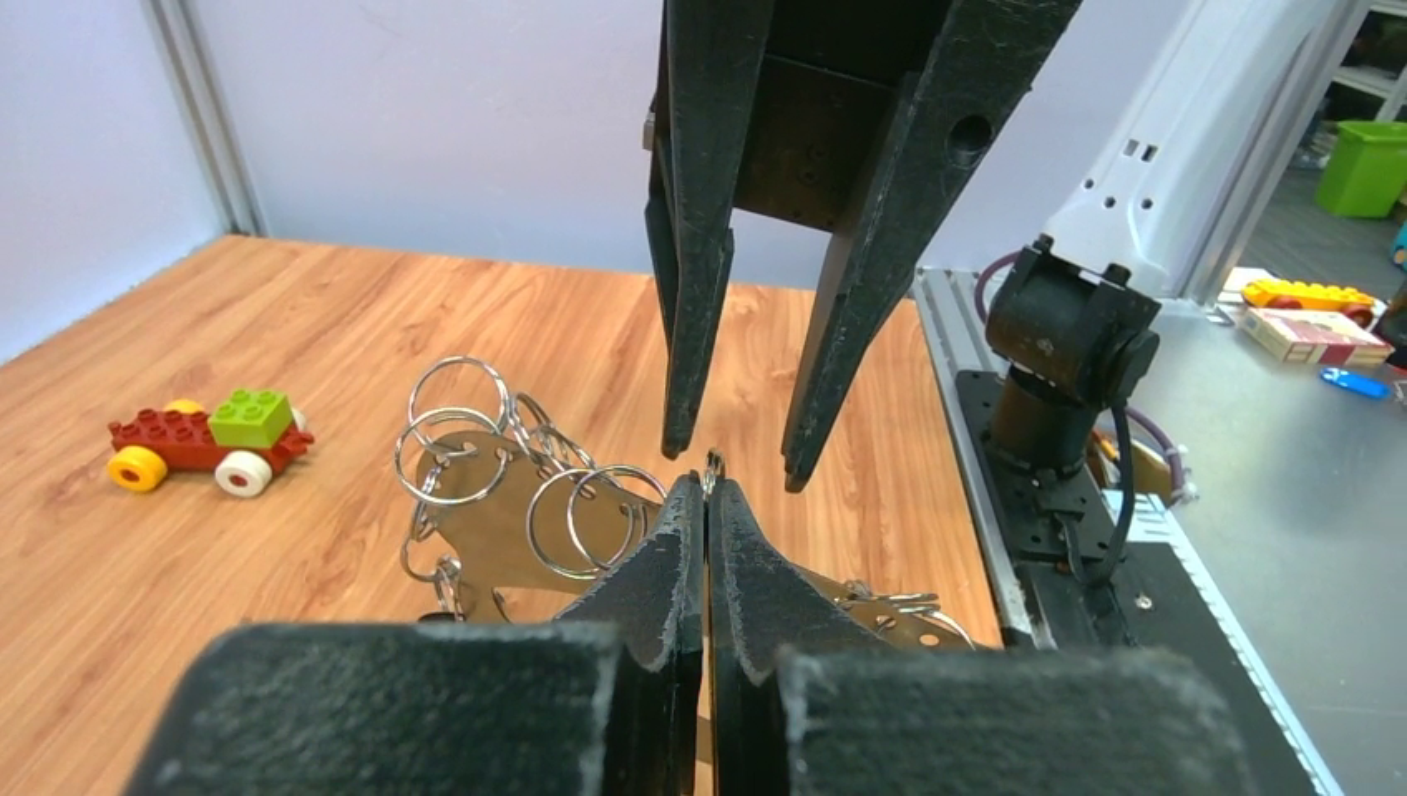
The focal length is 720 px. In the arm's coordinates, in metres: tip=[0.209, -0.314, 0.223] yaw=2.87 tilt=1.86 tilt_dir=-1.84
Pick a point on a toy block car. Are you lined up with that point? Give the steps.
Toy block car: pixel (168, 440)
Where the gripper would land if lowered straight down: below the image
Error right in the image ≈ -0.329 m
Error up in the image ≈ 0.232 m
Image right, in the arm's axes = (cos(yaw), sin(yaw)) = (cos(2.87), sin(2.87)) = (-0.963, 0.268)
Image up, in the arm's axes = (-sin(yaw), cos(yaw)) = (-0.268, -0.963)
Move = error right × image right + error up × image up = -0.329 × (-0.963, 0.268) + 0.232 × (-0.268, -0.963) = (0.255, -0.312) m
Target = tip + move = (0.209, -0.314) + (0.255, -0.312) = (0.464, -0.626) m
Distance to move = √(0.255² + (-0.312)²) = 0.403 m
Lined up (within 0.02 m)? 0.403 ≥ 0.02, so no
